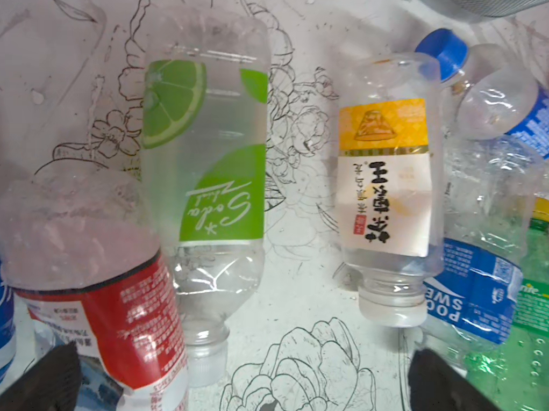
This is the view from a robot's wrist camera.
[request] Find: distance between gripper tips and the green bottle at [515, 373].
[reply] 255 mm
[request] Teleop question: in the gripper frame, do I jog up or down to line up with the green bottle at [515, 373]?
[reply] down
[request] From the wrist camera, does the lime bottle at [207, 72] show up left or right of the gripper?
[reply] left
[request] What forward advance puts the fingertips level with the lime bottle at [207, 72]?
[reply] 94 mm
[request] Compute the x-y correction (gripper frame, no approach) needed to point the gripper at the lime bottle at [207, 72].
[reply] left by 17 mm; up by 50 mm
